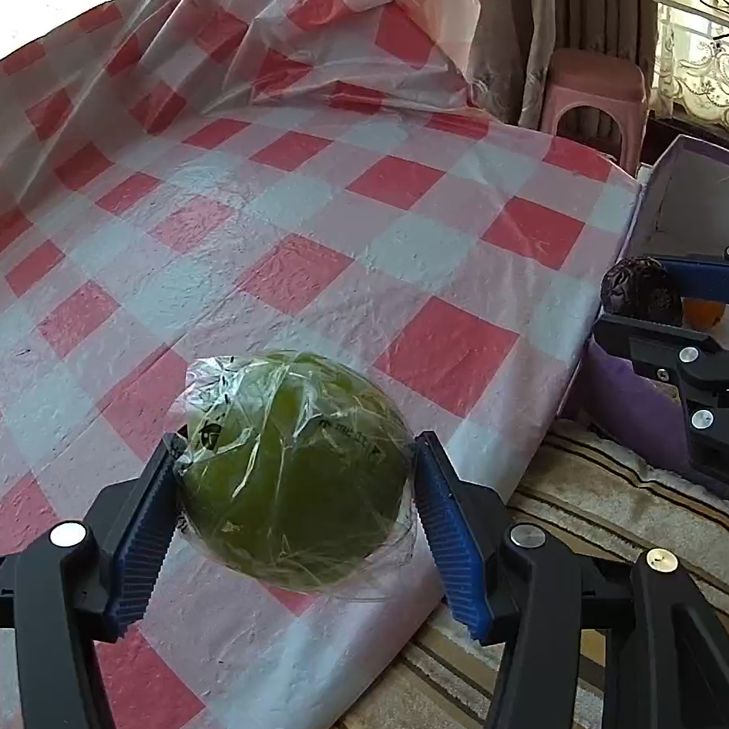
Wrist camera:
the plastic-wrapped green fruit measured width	0.052m.
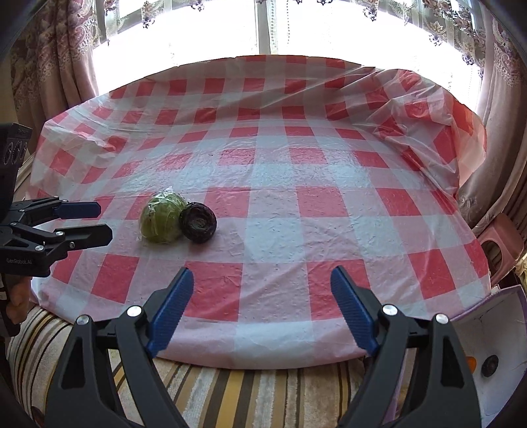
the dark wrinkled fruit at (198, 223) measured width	0.038m.
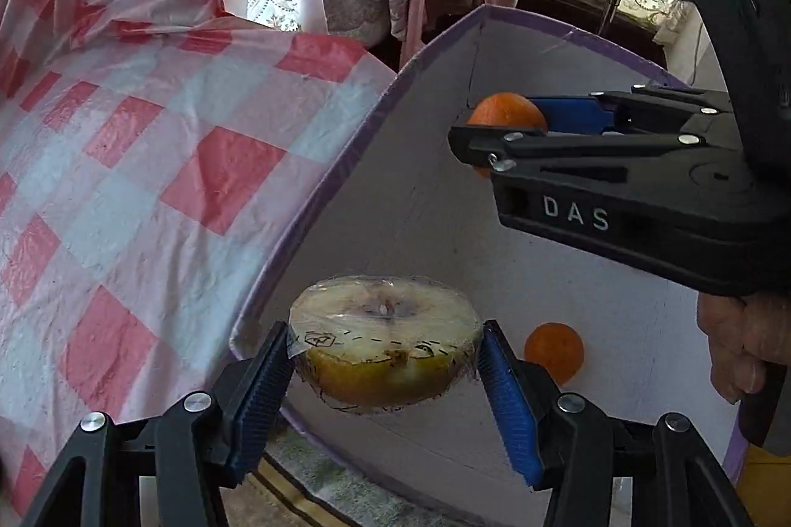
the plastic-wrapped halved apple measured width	0.055m.
